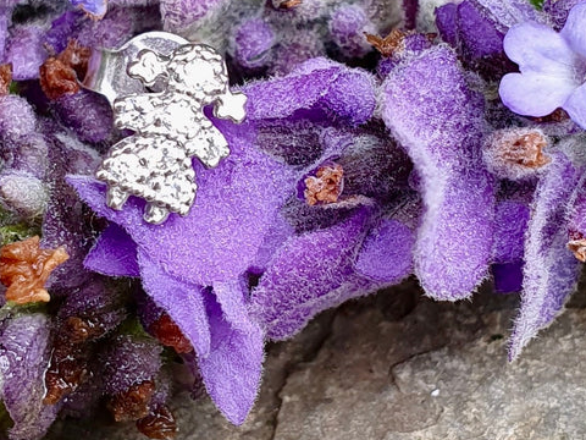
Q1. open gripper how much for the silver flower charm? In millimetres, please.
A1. approx. 8mm

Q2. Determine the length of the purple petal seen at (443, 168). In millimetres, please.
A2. approx. 14mm

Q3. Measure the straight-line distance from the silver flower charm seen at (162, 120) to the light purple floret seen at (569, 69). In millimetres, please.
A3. approx. 23mm

